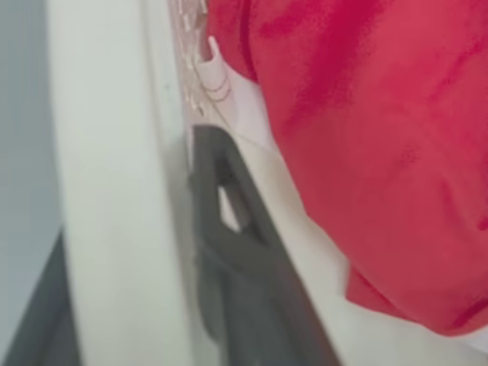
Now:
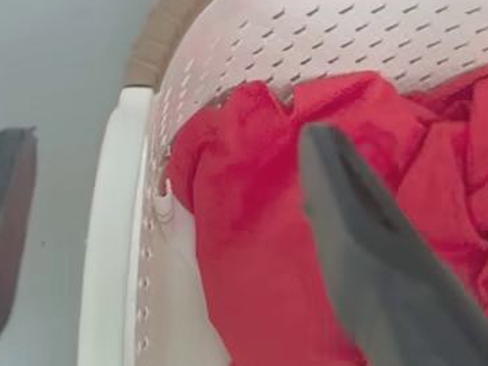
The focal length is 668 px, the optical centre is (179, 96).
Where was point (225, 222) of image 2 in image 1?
[302, 81]
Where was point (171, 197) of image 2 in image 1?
[220, 62]
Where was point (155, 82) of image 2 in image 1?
out of view
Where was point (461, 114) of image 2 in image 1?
out of view
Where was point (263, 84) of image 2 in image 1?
out of view
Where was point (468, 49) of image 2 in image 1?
out of view
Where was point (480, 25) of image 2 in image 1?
out of view
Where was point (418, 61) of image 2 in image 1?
out of view
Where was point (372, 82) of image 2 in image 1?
out of view
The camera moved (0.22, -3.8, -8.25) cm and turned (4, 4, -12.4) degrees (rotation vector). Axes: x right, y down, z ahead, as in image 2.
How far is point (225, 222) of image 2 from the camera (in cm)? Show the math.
In image 1: (302, 81)
Lens distortion: small
Corrected for the turn = (302, 81) rotated by (-4, -4, 12.4) degrees = (250, 149)
Shift in y = 149 - 222 = -73 px
Pixels from centre = 149 - 96 = 53 px
Depth = (focal length × move down - pixels from centre × move ahead) / shift = (668 × (-3.8) - 53 × (-8.25)) / (-73) = (-2538.4 - (-437.25)) / (-73) = -2101.15 / (-73) = 28.8 cm
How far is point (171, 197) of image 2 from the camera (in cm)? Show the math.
In image 1: (220, 62)
Lens distortion: small
Corrected for the turn = (220, 62) rotated by (-4, -4, 12.4) degrees = (175, 113)
Shift in y = 113 - 197 = -84 px
Pixels from centre = 113 - 96 = 17 px
Depth = (focal length × move down - pixels from centre × move ahead) / shift = (668 × (-3.8) - 17 × (-8.25)) / (-84) = (-2538.4 - (-140.25)) / (-84) = -2398.15 / (-84) = 28.5 cm
